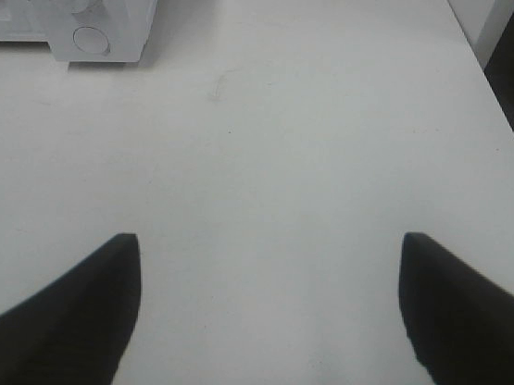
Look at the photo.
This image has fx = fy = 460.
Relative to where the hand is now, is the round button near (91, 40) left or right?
left
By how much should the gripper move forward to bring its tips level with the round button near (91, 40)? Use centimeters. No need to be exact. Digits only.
40
